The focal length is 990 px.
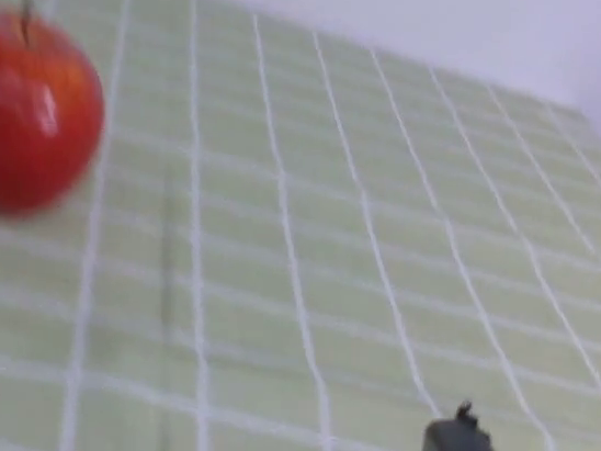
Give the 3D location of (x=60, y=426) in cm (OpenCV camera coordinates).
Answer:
(-8.0, 6.8, 32.7)

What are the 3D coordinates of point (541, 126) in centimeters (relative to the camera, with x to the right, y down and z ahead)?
(18.4, -7.6, 80.0)

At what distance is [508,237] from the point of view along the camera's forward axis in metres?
0.593

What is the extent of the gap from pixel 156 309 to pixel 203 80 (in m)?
0.263

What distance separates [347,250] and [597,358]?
129 mm

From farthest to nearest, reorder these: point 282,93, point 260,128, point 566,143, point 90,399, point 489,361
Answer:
point 566,143 > point 282,93 > point 260,128 > point 489,361 > point 90,399

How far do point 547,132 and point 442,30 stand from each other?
0.372 feet

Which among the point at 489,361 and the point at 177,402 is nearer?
the point at 177,402

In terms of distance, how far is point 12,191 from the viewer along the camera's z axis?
39.8 centimetres

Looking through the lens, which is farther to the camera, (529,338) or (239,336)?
(529,338)

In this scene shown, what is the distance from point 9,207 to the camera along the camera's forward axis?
406mm

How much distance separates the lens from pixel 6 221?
41.7 centimetres

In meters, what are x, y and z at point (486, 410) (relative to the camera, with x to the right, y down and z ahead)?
(0.077, 0.078, 0.427)

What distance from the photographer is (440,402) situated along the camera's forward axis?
1.378 feet

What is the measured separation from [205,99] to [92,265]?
22.1 centimetres

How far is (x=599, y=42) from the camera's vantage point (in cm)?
82.2

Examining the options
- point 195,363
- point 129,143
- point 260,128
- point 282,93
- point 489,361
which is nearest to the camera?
point 195,363

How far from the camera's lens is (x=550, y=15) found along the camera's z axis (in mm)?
806

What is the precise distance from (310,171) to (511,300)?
0.133m

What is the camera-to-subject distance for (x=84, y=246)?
42.5cm

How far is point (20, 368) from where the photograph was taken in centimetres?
34.3

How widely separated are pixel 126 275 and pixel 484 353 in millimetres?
169
